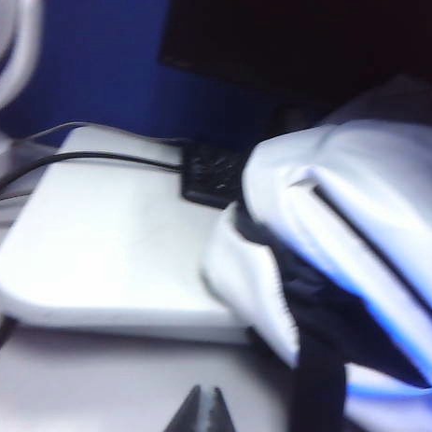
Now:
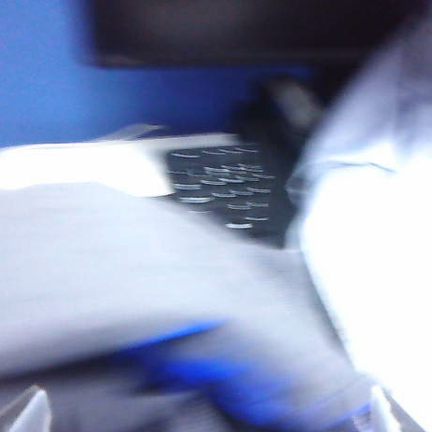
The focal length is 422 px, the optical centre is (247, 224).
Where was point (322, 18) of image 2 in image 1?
[311, 72]
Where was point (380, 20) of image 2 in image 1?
[353, 84]
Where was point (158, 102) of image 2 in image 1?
[197, 122]
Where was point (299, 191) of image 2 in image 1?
hidden
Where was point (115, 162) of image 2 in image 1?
[154, 148]
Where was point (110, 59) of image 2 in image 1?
[169, 60]
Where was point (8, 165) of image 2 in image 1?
[84, 130]
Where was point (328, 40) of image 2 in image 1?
[315, 89]
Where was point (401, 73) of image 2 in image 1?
[356, 111]
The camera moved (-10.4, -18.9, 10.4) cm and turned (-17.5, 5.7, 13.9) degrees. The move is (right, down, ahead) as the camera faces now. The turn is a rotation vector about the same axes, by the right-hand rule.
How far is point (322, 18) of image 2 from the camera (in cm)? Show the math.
In image 1: (311, 72)
Lens distortion: small
Without the rotation = (311, 72) rotated by (17.5, -5.7, -13.9) degrees = (214, -103)
Shift in y = -103 − 18 = -121 px
Pixels from centre = -103 − 224 = -327 px
Depth = (focal length × move down − pixels from centre × move ahead) / shift = (422 × (-18.9) − (-327) × 10.4) / (-121) = (-7975.8 − (-3400.8)) / (-121) = -4575 / (-121) = 37.8 cm
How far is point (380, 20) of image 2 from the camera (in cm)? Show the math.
In image 1: (353, 84)
Lens distortion: small
Without the rotation = (353, 84) rotated by (17.5, -5.7, -13.9) degrees = (265, -97)
Shift in y = -97 − 20 = -117 px
Pixels from centre = -97 − 224 = -321 px
Depth = (focal length × move down − pixels from centre × move ahead) / shift = (422 × (-18.9) − (-321) × 10.4) / (-117) = (-7975.8 − (-3338.4)) / (-117) = -4637.4 / (-117) = 39.6 cm
